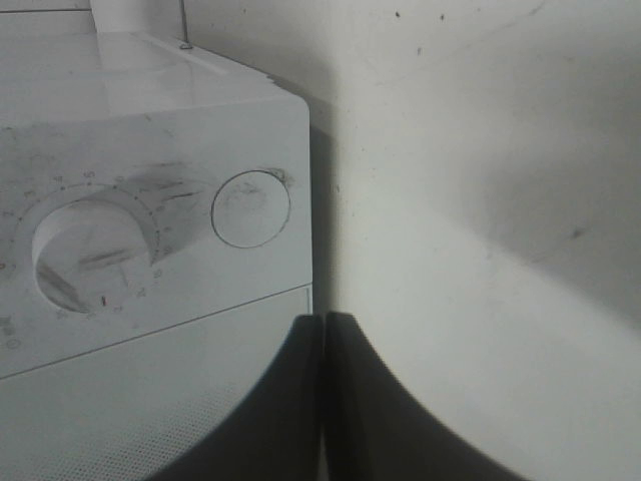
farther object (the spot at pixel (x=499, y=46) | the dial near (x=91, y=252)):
the dial near (x=91, y=252)
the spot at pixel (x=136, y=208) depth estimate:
19 cm
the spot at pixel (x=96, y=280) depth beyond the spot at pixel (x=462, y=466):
11 cm
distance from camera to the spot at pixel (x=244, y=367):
24 cm
